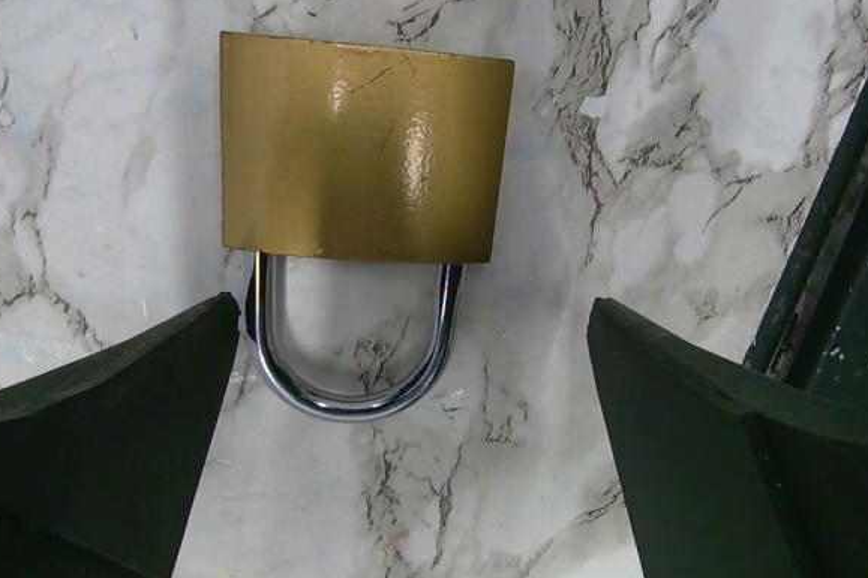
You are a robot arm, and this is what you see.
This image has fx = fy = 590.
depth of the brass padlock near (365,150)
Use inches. Around 5.2 in
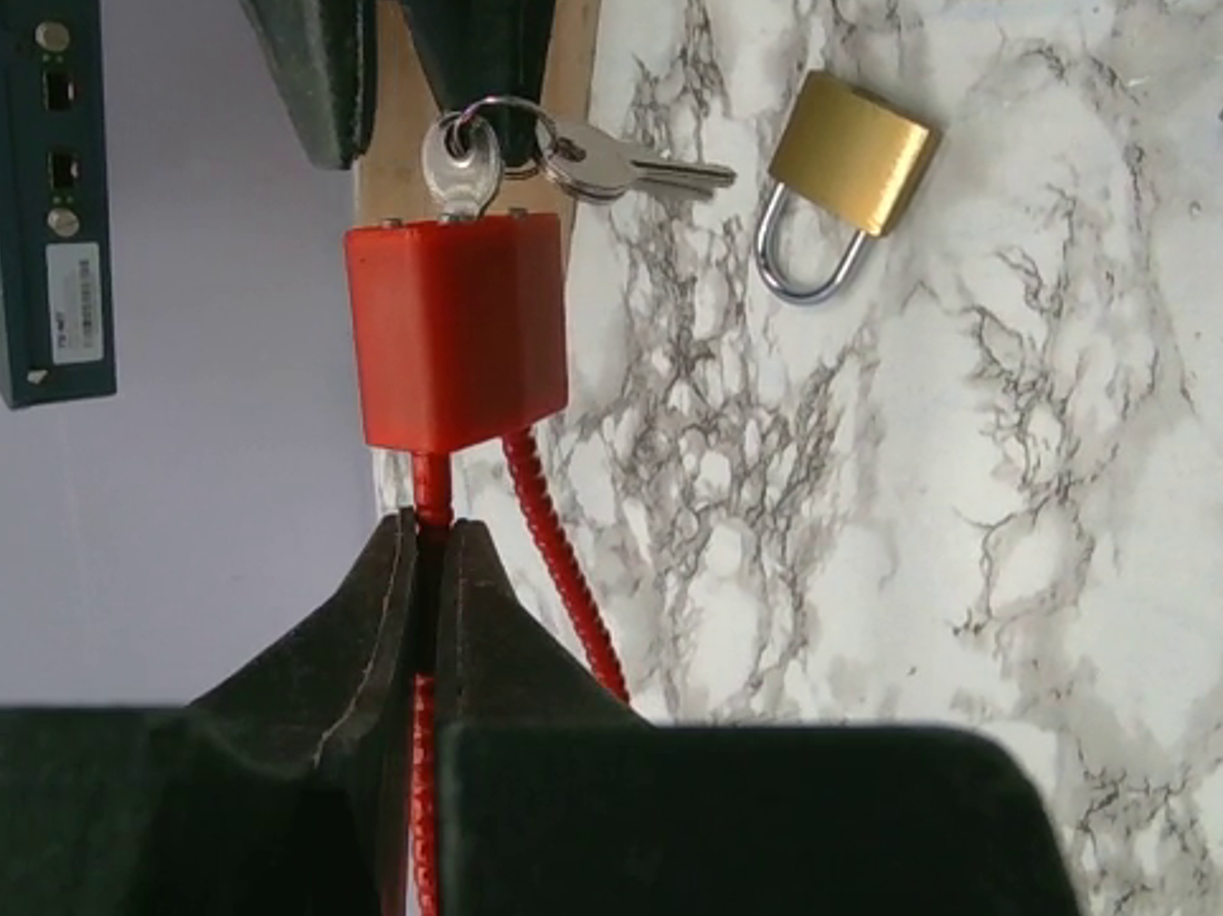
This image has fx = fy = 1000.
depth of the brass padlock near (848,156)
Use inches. Around 17.1 in
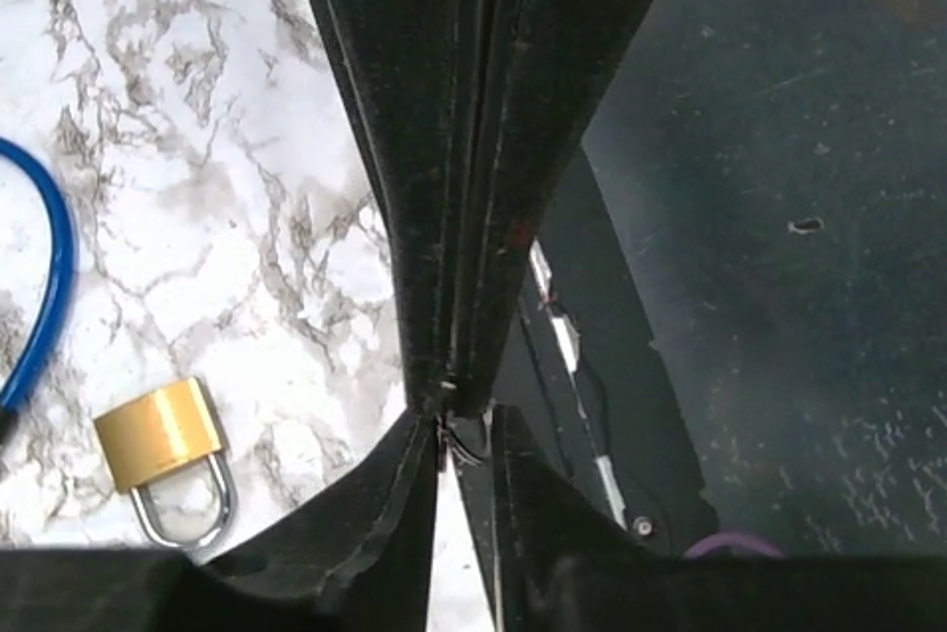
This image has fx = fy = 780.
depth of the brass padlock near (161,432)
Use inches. Around 18.4 in
